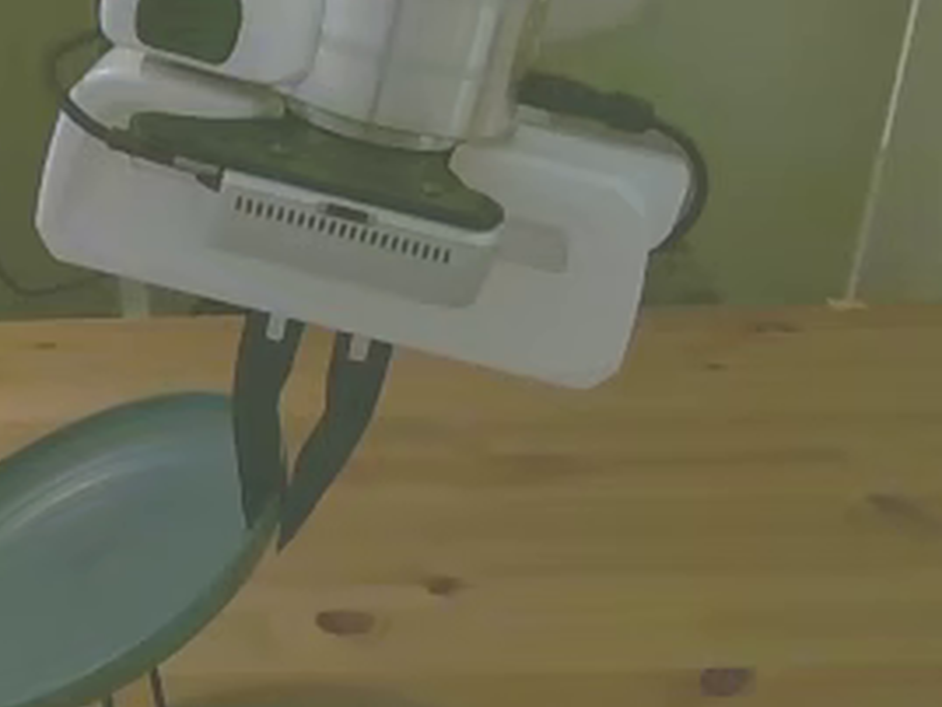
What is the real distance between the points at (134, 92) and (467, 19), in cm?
10.7
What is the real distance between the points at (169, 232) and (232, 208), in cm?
2.3
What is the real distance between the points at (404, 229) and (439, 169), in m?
0.022
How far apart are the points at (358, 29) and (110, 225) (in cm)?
11.1
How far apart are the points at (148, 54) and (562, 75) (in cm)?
12.7
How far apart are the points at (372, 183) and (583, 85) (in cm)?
7.1
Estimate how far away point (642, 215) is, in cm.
42.7
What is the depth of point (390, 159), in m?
0.416
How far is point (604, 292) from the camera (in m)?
0.439
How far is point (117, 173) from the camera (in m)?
0.444
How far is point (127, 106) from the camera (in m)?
0.432
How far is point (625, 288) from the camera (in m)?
0.438
